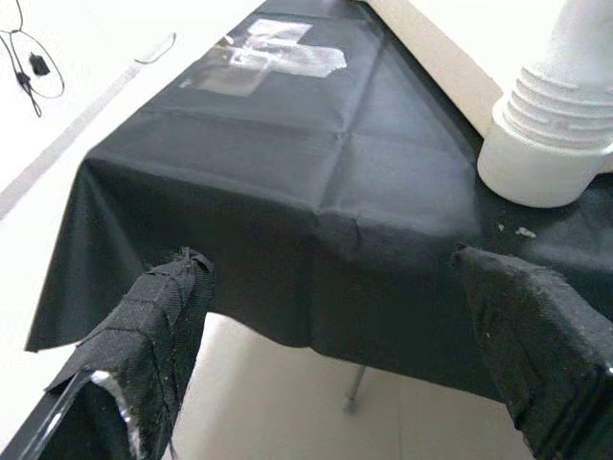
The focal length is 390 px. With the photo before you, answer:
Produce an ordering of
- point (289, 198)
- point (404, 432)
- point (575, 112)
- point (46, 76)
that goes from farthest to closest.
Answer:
1. point (46, 76)
2. point (404, 432)
3. point (289, 198)
4. point (575, 112)

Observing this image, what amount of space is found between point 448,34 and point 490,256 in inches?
10.27

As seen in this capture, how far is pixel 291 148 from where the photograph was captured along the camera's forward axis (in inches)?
10.54

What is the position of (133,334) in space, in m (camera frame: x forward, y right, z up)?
(0.063, -0.028, -0.017)

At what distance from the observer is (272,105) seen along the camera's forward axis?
30.6cm

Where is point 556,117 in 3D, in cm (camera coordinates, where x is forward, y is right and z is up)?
(18.2, 11.9, 5.5)

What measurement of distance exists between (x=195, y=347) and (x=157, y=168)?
198 millimetres

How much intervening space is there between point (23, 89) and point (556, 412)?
1.50m

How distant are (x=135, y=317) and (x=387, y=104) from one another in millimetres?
280

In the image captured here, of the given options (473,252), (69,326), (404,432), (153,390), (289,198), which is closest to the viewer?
(153,390)

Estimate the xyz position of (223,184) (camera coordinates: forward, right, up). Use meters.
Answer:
(0.244, -0.053, 0.030)

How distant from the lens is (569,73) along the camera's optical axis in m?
0.17

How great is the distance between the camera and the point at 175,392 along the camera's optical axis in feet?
0.25

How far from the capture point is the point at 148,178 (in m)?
0.26

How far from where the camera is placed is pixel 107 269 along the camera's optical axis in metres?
0.28

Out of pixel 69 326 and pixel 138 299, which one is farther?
pixel 69 326

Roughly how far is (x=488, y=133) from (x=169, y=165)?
0.20m

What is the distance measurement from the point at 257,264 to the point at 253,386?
638 mm

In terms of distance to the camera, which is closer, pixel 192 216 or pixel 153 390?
pixel 153 390

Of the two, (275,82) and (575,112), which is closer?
(575,112)

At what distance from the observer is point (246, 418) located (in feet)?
2.55

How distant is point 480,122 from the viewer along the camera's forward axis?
266 mm

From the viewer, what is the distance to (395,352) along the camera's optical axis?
0.26 meters
